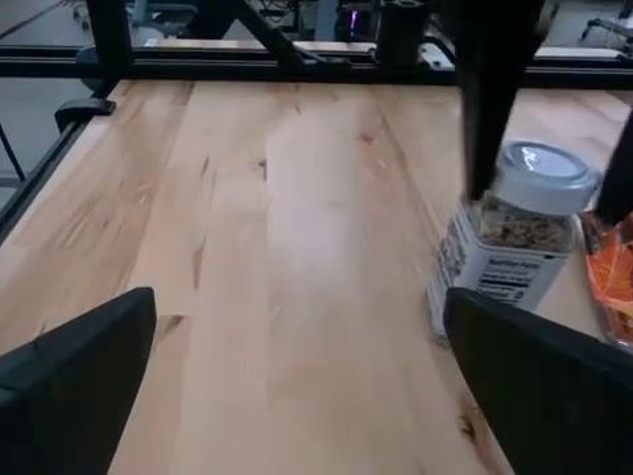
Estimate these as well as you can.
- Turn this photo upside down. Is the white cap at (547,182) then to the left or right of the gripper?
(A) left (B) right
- A
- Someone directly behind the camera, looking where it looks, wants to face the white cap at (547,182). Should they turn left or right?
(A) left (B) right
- B
